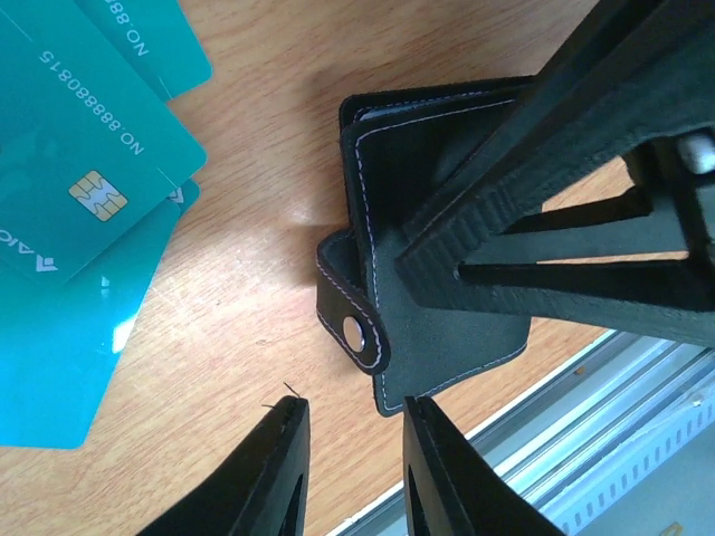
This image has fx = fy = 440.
wrist cam: the teal card at (95, 151) above or below the jaws' center line, how far Answer: Up: 51mm
L/R offset to the teal card at (95, 151) from the tips? Answer: Left: 63mm
How much does the wrist need to advance for the fingertips to be even with the teal card at (95, 151)? Answer: 34mm
